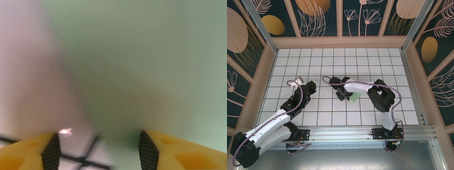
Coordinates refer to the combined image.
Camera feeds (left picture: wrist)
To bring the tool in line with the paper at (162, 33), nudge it right.
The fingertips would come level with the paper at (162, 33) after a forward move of 0.019 m.
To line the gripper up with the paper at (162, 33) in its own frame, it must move 0.045 m up.
